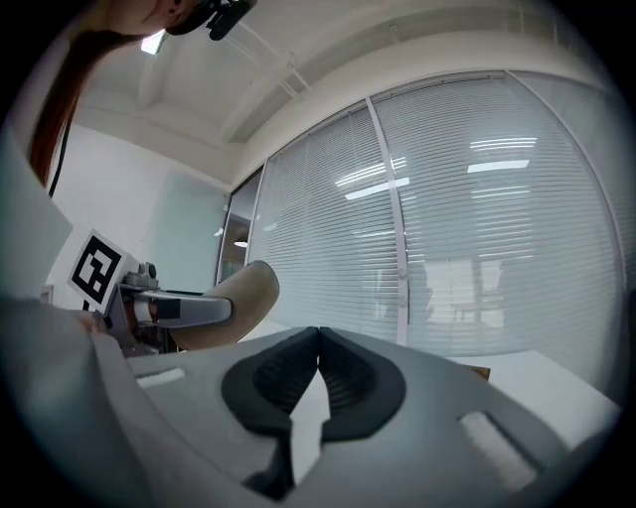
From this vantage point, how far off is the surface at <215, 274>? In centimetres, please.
~168.4 centimetres

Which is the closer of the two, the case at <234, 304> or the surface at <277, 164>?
the case at <234, 304>

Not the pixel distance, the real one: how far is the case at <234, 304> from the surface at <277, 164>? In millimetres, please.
~1436 millimetres

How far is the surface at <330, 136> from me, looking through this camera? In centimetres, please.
~92.4 centimetres

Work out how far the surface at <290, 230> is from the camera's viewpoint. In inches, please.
~36.5 inches

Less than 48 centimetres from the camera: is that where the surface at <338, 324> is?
no

